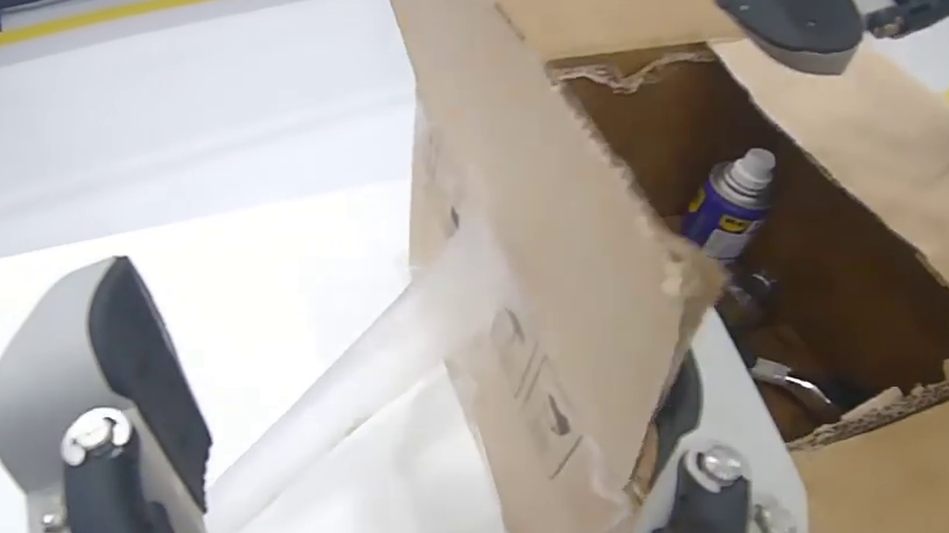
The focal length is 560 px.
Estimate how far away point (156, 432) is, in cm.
9.5
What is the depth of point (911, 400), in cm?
19.4
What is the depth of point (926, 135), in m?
0.29
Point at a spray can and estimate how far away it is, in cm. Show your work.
Position in the image: (733, 201)
Endpoints: (704, 184), (764, 219)
Size in pixels = sqrt((764 - 704)**2 + (219 - 184)**2) = 69 px
Physical size ~ 4.1 cm
Distance from the camera = focal length * physical size / size in pixels = 560 * 4.1 / 69 = 33.3 cm
